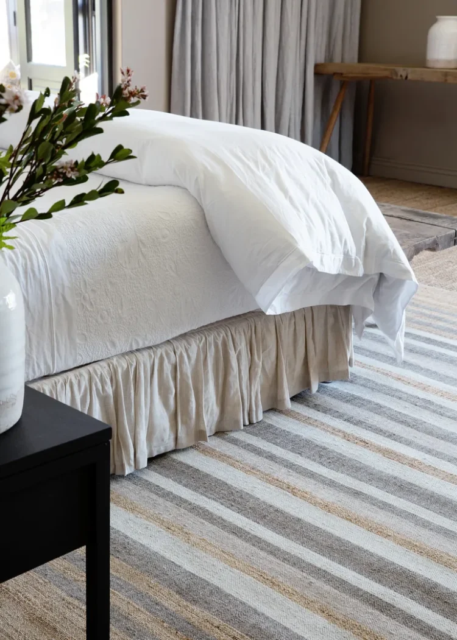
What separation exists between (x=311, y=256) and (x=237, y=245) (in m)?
0.16

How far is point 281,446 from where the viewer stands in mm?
1741

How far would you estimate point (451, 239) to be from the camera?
2590 millimetres

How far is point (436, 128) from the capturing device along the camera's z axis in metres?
4.88

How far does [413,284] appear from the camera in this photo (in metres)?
1.82

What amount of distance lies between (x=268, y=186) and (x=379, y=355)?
83 cm

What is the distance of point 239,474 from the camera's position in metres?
1.62

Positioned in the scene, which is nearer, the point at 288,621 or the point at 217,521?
the point at 288,621

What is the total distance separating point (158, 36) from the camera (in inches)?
159

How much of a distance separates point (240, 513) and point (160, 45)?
10.5ft

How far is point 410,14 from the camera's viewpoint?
190 inches

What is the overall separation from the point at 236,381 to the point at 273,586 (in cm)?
59

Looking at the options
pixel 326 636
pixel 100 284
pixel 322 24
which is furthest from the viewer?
pixel 322 24

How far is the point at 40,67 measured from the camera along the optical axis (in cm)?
392

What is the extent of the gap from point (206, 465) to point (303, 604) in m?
0.47

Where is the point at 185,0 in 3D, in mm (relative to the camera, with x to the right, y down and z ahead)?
(-228, -1691, 3949)

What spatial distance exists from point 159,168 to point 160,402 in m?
0.53

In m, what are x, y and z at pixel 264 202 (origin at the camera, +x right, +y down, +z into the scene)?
(0.08, -0.25, 1.58)

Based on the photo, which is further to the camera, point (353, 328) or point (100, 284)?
point (353, 328)

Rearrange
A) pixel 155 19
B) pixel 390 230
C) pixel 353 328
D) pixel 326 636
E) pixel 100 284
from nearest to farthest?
pixel 326 636 < pixel 100 284 < pixel 390 230 < pixel 353 328 < pixel 155 19

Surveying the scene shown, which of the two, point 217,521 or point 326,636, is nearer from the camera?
point 326,636

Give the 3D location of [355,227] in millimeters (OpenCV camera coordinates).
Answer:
(303, -221, 1776)

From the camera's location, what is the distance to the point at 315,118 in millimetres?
4934
